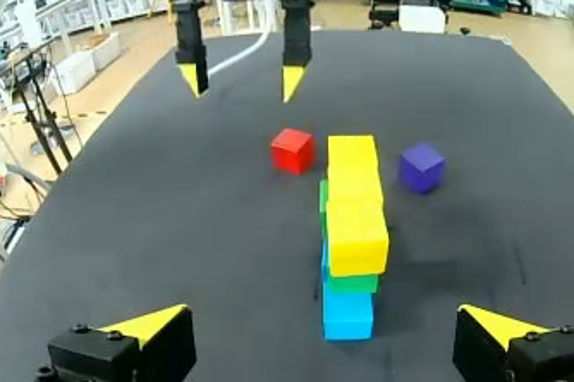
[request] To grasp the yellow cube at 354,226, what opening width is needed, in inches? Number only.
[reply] 1.2
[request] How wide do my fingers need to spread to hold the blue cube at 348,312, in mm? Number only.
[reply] 29
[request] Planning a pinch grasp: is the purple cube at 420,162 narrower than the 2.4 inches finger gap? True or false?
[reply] true
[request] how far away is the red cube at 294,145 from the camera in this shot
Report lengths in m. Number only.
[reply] 0.341
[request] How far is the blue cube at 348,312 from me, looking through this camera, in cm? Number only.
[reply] 21.3
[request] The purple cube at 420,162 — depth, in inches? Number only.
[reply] 12.6
